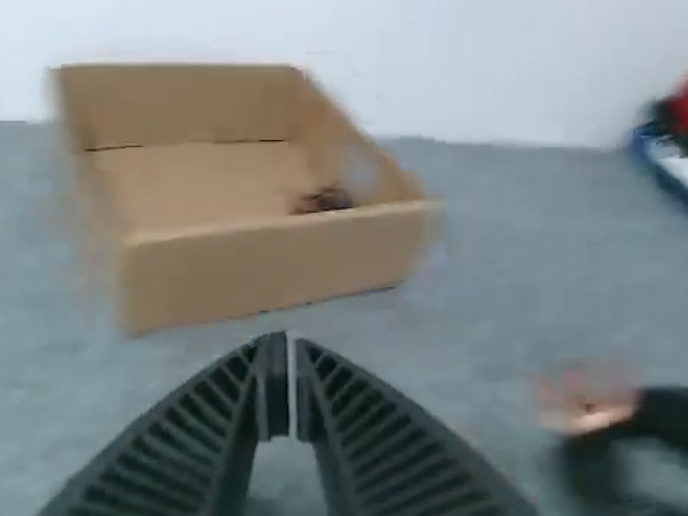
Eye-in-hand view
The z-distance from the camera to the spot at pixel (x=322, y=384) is 12 centimeters.
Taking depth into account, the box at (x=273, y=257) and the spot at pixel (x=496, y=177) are 29 centimeters apart.
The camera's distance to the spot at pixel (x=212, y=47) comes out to 51 centimeters.
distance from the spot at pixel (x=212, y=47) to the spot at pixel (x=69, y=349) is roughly 28 centimeters
